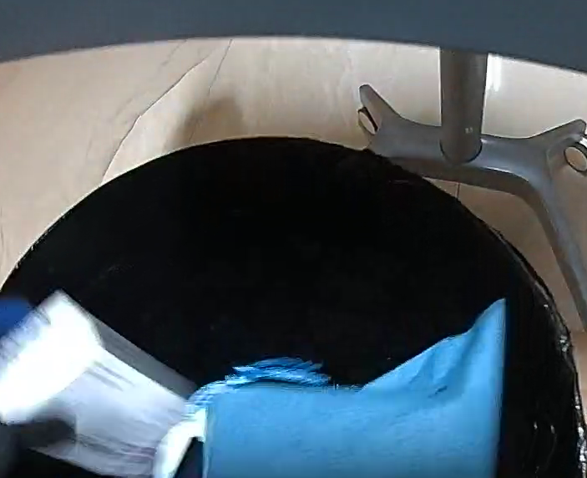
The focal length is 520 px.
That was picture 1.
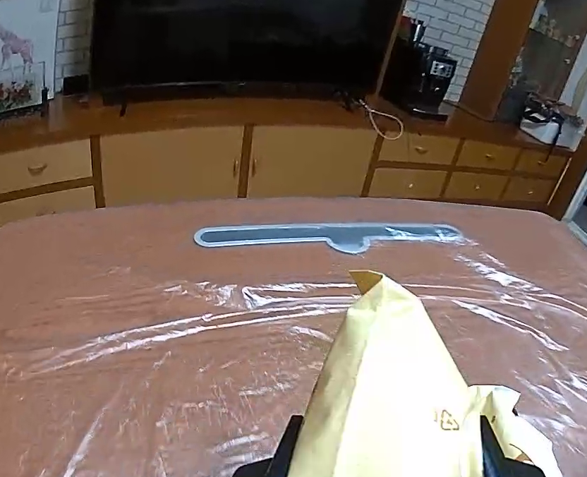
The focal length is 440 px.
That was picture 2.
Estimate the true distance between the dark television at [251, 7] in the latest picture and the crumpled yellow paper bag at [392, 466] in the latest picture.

177.9 cm

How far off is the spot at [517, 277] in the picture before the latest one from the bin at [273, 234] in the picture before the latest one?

8.8 cm

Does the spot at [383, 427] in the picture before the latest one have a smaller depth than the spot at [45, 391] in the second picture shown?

yep

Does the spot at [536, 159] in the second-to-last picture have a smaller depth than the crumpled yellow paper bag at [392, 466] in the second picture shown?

nope

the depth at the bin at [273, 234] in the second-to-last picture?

19.1 cm

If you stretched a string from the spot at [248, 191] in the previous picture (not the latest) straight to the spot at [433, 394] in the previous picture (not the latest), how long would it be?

12.5 cm

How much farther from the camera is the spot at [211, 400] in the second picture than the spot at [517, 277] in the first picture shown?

9.1 cm

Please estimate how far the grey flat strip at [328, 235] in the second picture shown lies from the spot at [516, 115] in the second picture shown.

249.1 cm

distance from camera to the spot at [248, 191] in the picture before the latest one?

19.1 cm

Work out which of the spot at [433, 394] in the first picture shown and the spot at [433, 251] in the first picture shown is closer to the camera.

the spot at [433, 394] in the first picture shown

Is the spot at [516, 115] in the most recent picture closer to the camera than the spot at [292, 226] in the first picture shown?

nope

